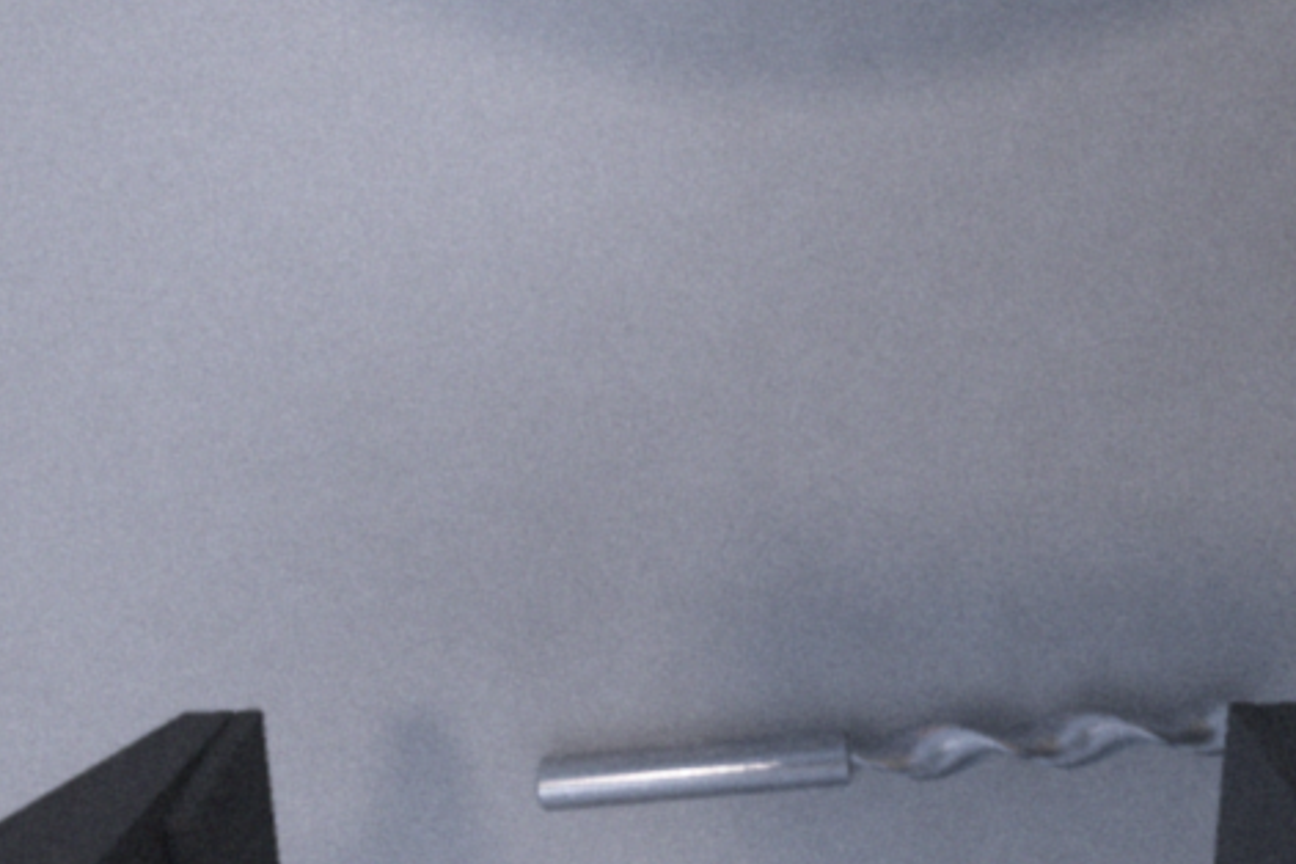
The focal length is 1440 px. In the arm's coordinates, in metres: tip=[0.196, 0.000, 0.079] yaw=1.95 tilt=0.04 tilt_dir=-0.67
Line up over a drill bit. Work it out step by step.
Drill bit: pixel (840, 758)
Where the gripper would land: (753, 609)
Error right in the picture ≈ 0.008 m
Error up in the picture ≈ -0.012 m
Picture right, in the arm's axes = (cos(yaw), sin(yaw)) = (cos(1.95), sin(1.95)) = (-0.370, 0.929)
Picture up, in the arm's axes = (-sin(yaw), cos(yaw)) = (-0.929, -0.370)
Move = error right × picture right + error up × picture up = 0.008 × (-0.370, 0.929) + (-0.012) × (-0.929, -0.370) = (0.008, 0.012) m
New position = tip + move = (0.196, 0.000) + (0.008, 0.012) = (0.204, 0.012) m
Distance to move = √(0.008² + 0.012²) = 0.014 m
Already lined up (within 0.02 m)? 0.014 < 0.02, so yes
